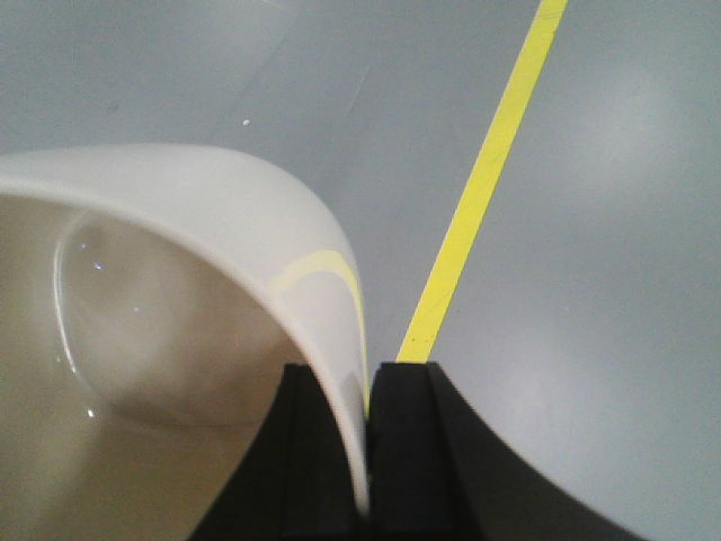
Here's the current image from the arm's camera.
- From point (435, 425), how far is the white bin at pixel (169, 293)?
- 107 millimeters
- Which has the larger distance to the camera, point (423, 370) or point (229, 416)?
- Point (229, 416), I'd say.
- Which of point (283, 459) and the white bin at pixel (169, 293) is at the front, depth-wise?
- Point (283, 459), I think.
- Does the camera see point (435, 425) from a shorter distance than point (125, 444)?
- Yes.
